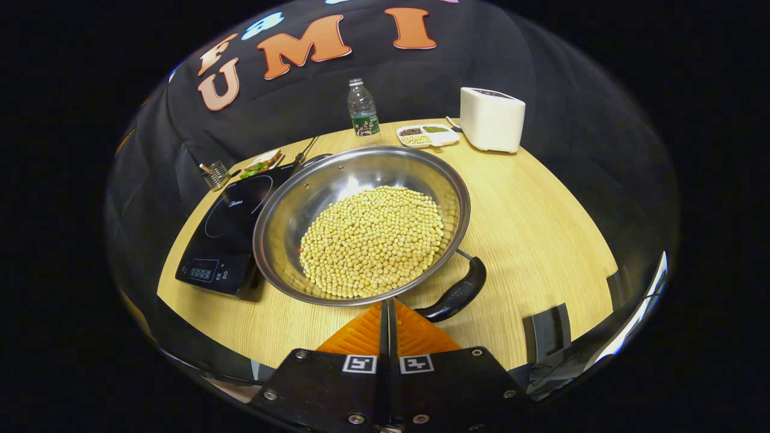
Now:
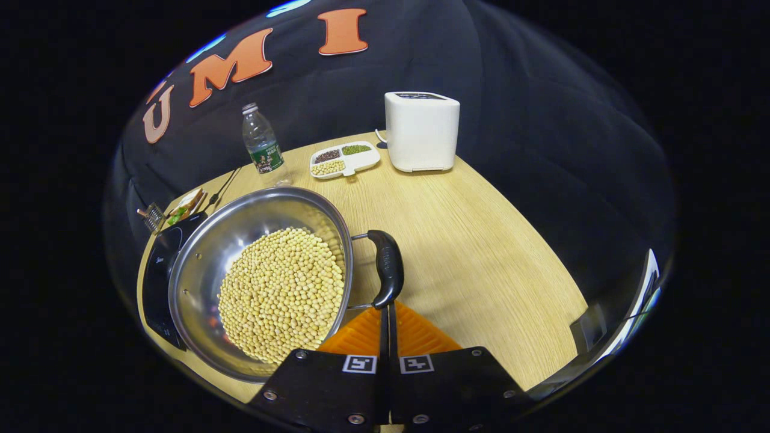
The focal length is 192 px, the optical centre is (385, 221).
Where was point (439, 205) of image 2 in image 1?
[508, 176]
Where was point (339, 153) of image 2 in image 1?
[421, 130]
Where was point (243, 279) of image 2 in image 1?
[348, 213]
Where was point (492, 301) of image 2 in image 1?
[548, 241]
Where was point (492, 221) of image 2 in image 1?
[545, 191]
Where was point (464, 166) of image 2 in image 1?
[525, 152]
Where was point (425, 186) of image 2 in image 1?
[497, 162]
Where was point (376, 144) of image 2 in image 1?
[451, 128]
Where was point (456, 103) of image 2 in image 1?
[522, 103]
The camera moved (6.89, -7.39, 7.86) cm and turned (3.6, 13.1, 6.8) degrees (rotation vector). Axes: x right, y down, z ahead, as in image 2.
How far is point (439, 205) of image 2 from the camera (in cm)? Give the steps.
In image 1: (508, 176)
Lens distortion: too large to triangulate
Depth by eye ≈ 27.8 cm
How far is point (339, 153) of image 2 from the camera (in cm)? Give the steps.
In image 1: (421, 130)
Lens distortion: too large to triangulate
Depth by eye ≈ 43.1 cm
